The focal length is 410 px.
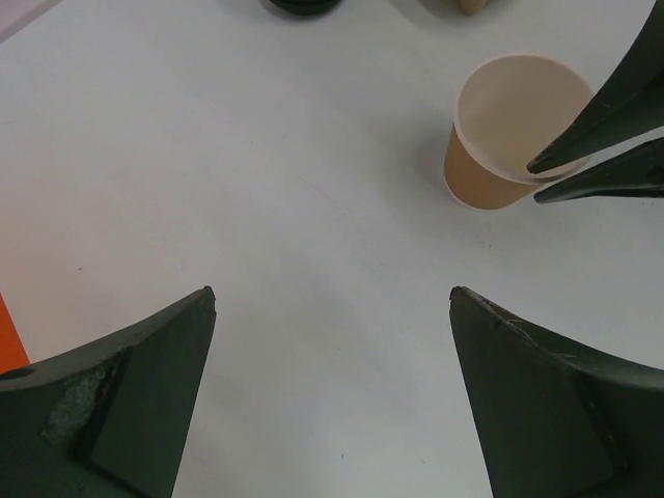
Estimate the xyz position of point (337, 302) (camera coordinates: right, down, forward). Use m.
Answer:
(0.002, 0.038, 0.306)

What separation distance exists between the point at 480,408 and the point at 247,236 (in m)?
0.239

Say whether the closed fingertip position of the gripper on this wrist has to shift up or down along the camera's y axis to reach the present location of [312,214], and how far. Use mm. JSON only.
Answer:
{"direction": "up", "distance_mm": 48}

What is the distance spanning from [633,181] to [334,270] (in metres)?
0.196

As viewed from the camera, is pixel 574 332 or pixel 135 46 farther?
pixel 135 46

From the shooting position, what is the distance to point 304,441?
283 mm

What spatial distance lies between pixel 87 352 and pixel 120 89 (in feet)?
1.143

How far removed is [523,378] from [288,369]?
0.224m

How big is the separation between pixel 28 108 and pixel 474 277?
414 mm

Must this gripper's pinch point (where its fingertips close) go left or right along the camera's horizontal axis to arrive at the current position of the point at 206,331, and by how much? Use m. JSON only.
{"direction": "left", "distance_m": 0.044}

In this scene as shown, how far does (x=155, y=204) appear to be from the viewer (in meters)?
0.332

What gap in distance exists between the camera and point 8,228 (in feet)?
1.092

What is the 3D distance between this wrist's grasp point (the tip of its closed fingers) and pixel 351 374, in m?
0.161

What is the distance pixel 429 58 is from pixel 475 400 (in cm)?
32.0

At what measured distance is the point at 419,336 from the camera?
0.298m

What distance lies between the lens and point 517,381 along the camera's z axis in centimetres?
9.6

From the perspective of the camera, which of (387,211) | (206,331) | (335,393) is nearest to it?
(206,331)

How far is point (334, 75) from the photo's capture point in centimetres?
35.6

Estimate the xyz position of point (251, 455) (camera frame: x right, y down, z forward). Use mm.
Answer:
(-59, 143, 282)

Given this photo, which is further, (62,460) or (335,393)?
(335,393)

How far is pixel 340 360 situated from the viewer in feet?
0.971

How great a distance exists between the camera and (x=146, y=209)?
33.2cm

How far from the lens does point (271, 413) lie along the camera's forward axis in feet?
0.947

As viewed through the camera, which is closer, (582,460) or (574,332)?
(582,460)

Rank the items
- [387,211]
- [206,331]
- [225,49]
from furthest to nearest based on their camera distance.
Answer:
[225,49] > [387,211] > [206,331]

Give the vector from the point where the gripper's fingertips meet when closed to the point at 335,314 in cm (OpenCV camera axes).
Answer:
(0.2, 2.9, 15.5)

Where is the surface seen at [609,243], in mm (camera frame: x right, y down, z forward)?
(211, -7, 310)
